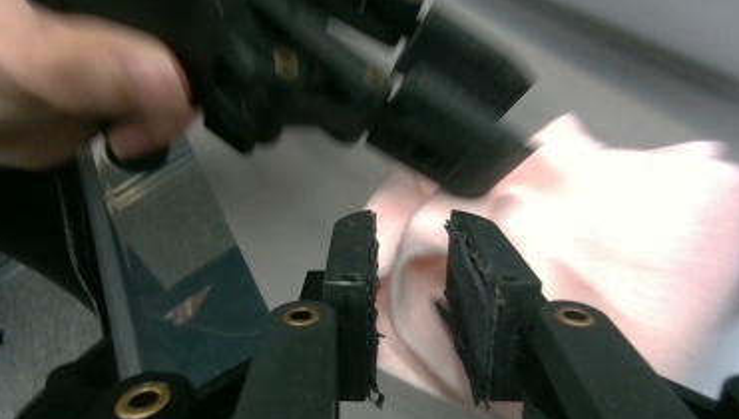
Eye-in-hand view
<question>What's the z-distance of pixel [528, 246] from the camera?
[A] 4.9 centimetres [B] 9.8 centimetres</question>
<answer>[B]</answer>
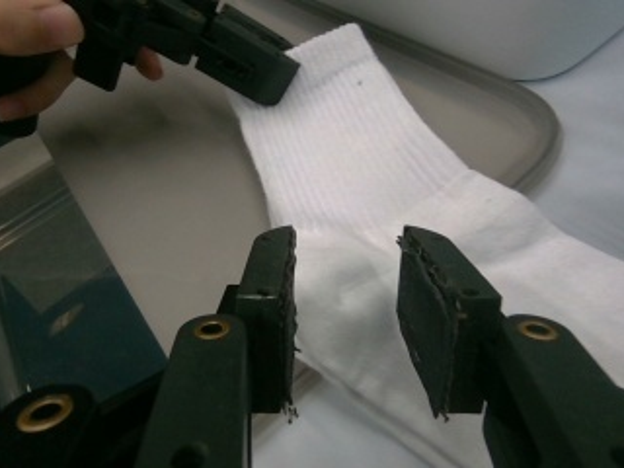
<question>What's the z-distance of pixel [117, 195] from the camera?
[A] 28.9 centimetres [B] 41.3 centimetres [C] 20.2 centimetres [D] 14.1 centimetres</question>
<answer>[C]</answer>
